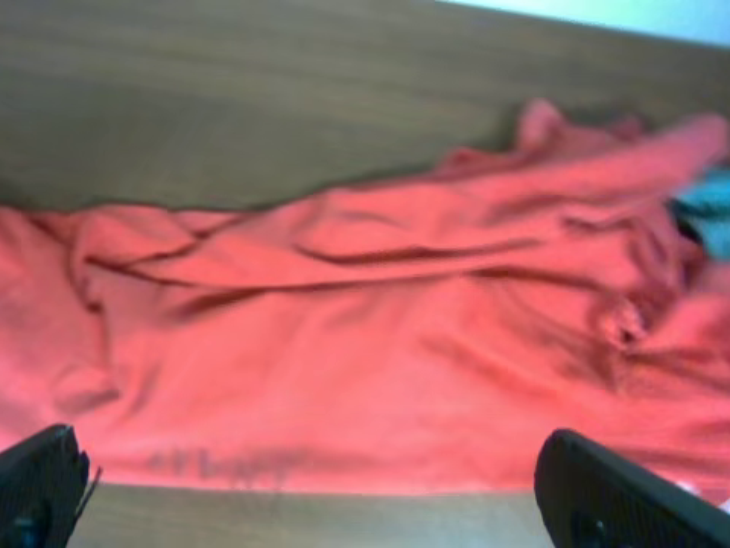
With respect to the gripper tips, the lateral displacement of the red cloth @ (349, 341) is 2.9 centimeters to the right.
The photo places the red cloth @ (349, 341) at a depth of 38.0 centimeters.
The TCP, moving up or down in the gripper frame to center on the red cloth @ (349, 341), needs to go 13.5 centimeters down.
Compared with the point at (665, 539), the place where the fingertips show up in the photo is higher.
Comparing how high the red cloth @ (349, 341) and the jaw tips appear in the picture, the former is higher.
